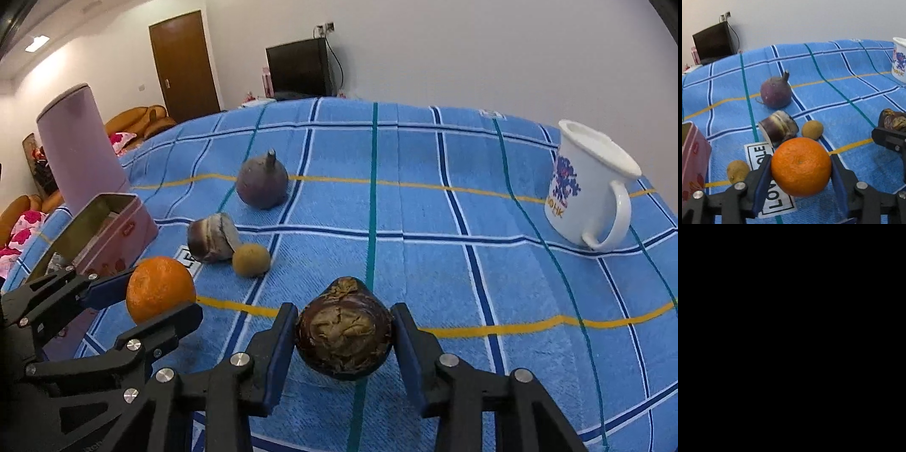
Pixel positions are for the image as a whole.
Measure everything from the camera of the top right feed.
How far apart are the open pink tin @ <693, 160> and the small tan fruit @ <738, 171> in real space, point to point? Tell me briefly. Just about 5.8 cm.
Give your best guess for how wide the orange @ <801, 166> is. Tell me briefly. About 4.4 cm.
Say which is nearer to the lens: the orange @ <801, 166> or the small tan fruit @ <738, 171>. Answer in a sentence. The orange is the nearer one.
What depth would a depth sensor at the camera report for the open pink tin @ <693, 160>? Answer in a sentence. It's 12.6 cm away.
